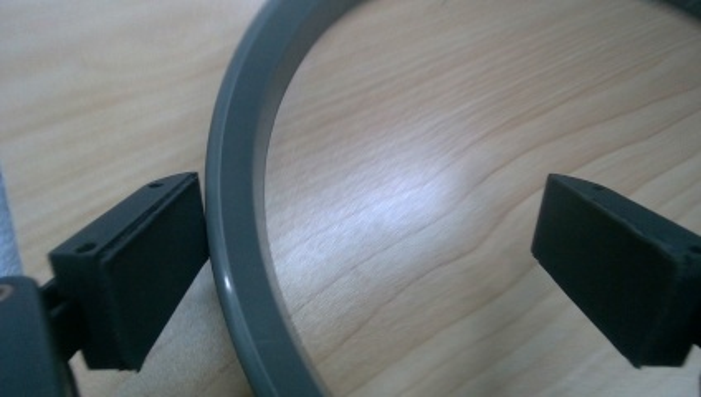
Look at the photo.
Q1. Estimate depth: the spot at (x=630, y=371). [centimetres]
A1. 10.6

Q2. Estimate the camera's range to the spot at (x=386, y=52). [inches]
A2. 5.8

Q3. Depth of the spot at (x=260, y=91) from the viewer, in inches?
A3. 4.1

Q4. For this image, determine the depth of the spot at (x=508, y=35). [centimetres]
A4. 15.6

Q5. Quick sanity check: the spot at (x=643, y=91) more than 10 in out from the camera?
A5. no

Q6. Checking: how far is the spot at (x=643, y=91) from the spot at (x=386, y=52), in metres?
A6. 0.109

